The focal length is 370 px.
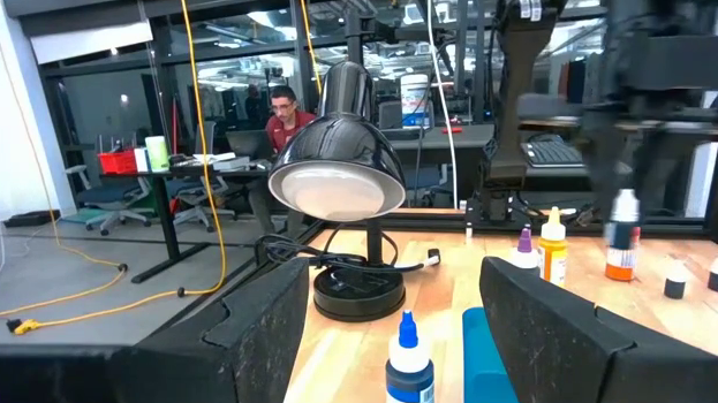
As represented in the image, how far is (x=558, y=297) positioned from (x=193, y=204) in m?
4.064

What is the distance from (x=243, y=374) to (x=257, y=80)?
157.69 inches

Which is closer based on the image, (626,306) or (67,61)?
(626,306)

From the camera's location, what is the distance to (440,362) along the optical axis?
15.22 inches

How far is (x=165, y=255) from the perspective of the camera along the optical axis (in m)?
3.069

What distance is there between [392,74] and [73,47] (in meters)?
3.348

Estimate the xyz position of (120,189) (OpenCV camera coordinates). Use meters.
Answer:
(-2.444, -0.124, 3.828)

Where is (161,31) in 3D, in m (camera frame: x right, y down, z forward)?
(-1.926, -1.663, 3.668)

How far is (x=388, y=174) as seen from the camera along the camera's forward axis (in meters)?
0.343

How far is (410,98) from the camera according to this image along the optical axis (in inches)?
91.59

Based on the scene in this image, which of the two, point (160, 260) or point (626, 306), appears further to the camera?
point (160, 260)

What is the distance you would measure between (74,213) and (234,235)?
6.572 feet

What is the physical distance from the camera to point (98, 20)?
3637 mm

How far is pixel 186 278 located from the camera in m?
2.631

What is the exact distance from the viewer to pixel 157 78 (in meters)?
3.706

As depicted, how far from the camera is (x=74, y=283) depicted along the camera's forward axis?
8.653 ft

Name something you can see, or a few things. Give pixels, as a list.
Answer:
- person [287,112]

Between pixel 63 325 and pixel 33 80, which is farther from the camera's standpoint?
pixel 33 80
